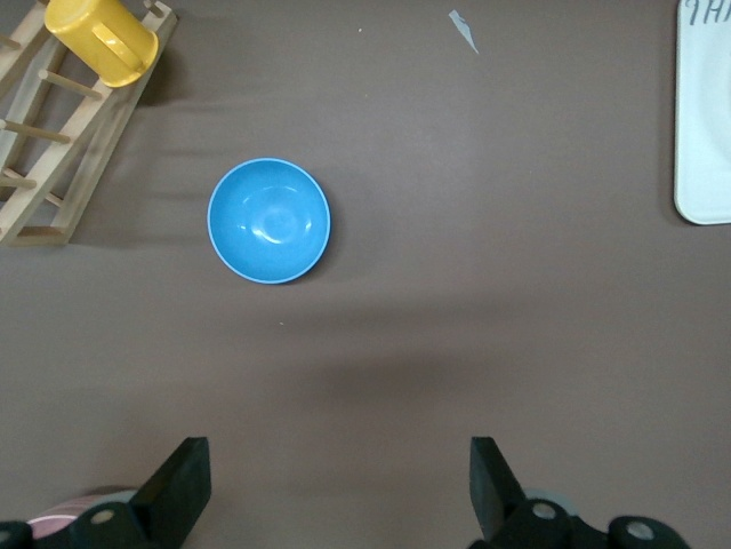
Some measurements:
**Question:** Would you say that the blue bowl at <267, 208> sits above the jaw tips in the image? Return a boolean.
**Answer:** true

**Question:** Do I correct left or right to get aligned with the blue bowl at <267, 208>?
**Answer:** left

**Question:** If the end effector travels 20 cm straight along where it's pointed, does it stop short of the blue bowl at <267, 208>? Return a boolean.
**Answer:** true

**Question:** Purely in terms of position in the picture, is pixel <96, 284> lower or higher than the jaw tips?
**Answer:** higher

